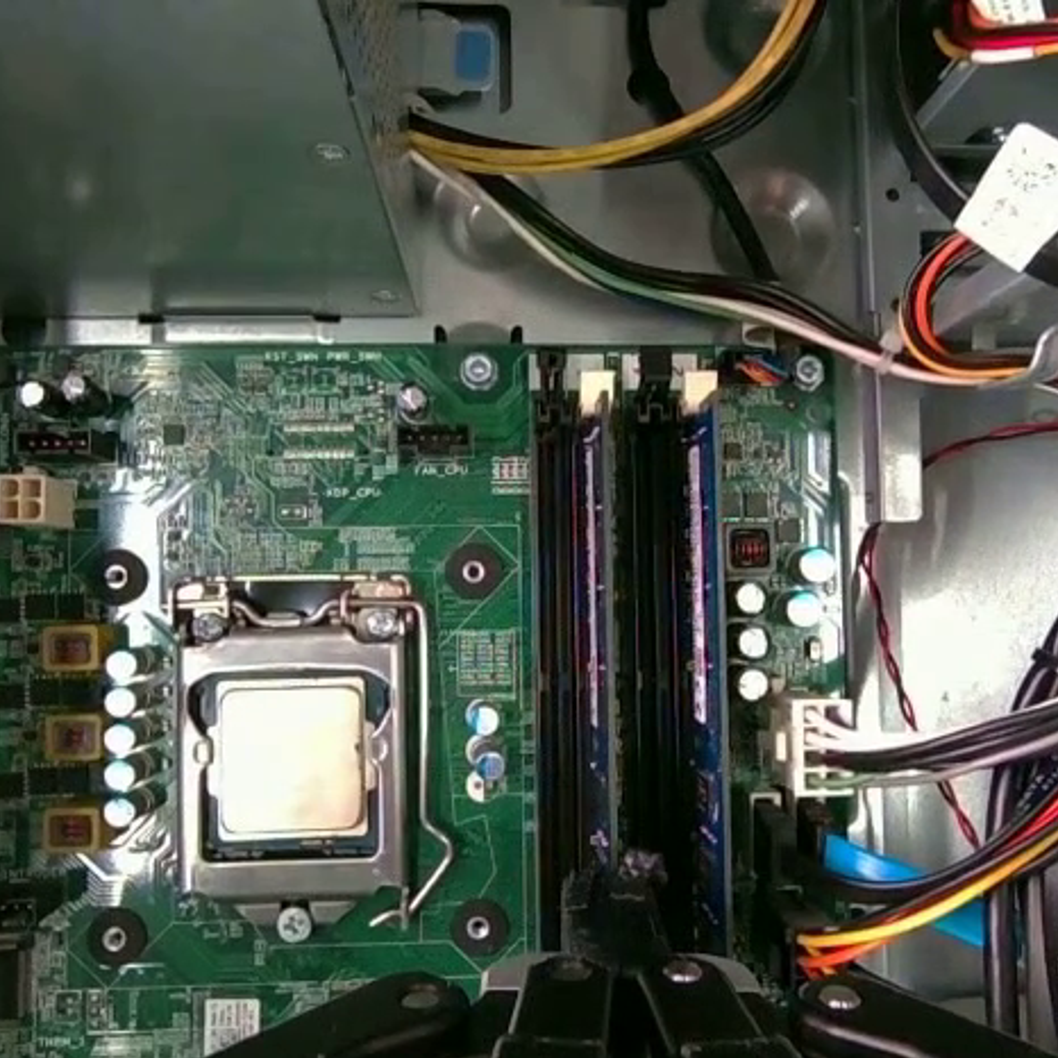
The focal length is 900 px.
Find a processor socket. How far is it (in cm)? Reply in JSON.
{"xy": [294, 761], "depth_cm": 18.4}
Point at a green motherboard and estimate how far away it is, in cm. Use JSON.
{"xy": [307, 455], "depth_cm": 19.3}
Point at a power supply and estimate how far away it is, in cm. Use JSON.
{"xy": [103, 160], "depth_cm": 13.0}
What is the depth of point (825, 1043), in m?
0.096
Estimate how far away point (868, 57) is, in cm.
21.0
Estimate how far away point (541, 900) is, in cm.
18.8
